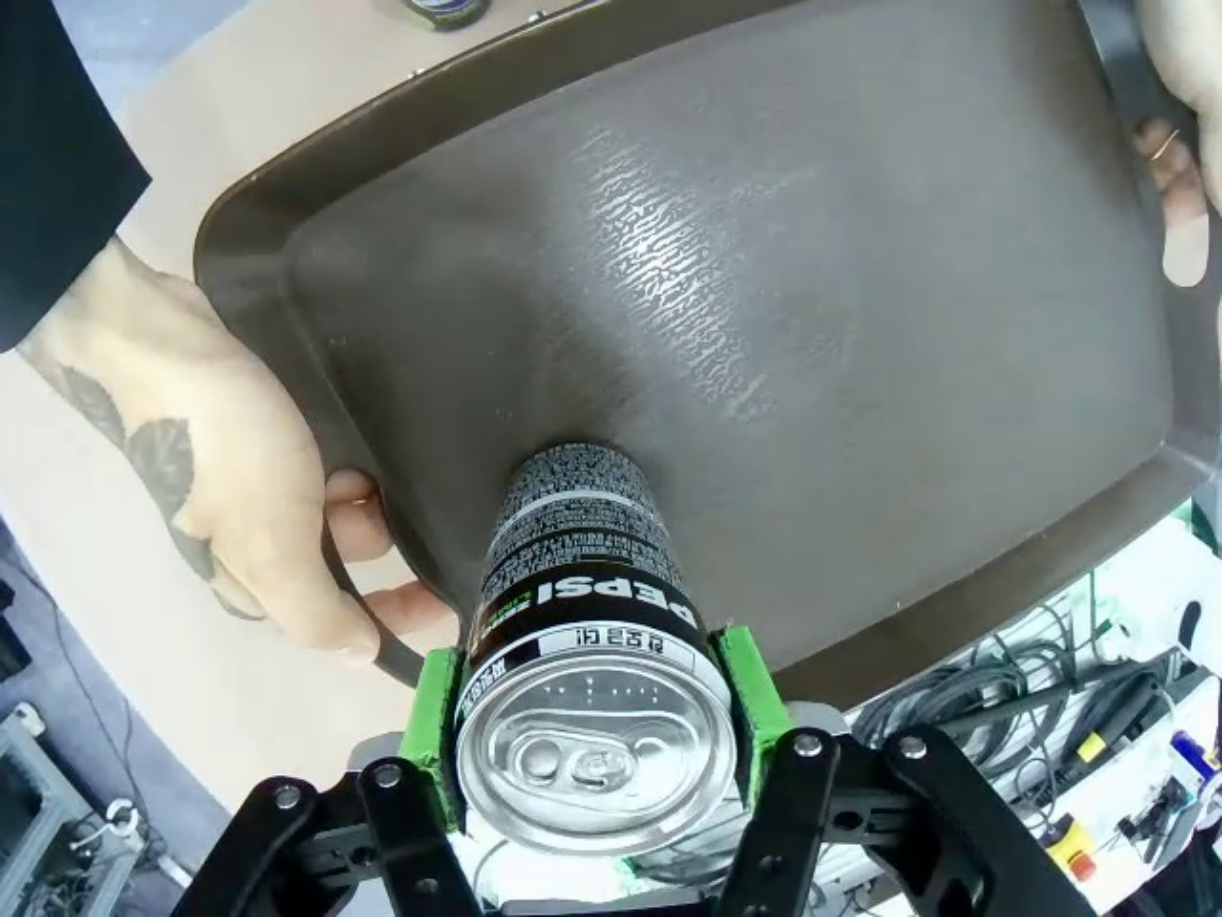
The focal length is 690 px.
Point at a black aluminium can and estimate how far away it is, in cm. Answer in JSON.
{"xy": [592, 717], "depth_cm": 12.3}
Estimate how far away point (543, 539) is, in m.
0.179
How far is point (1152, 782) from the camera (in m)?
0.732
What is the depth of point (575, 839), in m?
0.131
